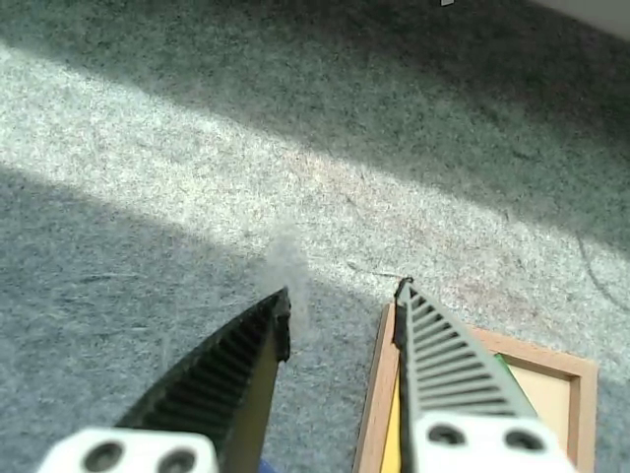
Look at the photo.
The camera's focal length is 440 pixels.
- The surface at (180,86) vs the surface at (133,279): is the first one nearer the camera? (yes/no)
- no
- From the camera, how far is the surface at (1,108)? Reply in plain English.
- It's 22 centimetres away.
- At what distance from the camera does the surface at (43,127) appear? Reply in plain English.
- 22 centimetres, roughly.
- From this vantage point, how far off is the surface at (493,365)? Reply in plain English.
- The surface at (493,365) sits about 9 centimetres away.
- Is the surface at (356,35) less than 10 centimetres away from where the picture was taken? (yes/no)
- no
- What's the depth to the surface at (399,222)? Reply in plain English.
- It's roughly 25 centimetres from the lens.
